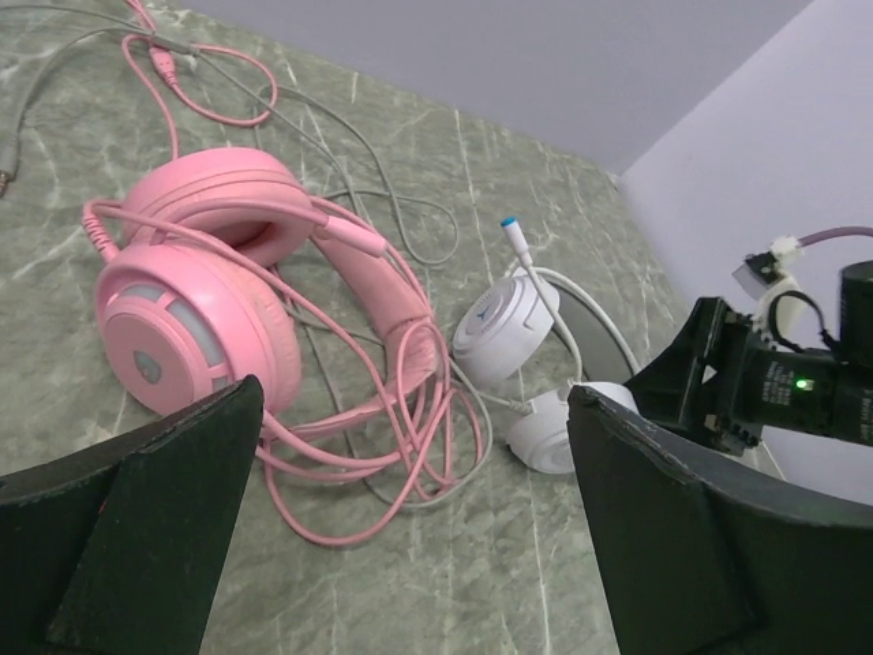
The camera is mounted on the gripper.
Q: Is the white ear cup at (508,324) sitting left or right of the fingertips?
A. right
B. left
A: A. right
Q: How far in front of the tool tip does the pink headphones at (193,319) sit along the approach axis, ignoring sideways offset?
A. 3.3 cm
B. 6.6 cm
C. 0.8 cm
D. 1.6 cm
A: B. 6.6 cm
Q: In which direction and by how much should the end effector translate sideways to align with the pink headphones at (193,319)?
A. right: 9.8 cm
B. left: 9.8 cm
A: B. left: 9.8 cm
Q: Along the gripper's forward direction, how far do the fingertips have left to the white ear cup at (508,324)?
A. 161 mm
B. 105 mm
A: A. 161 mm
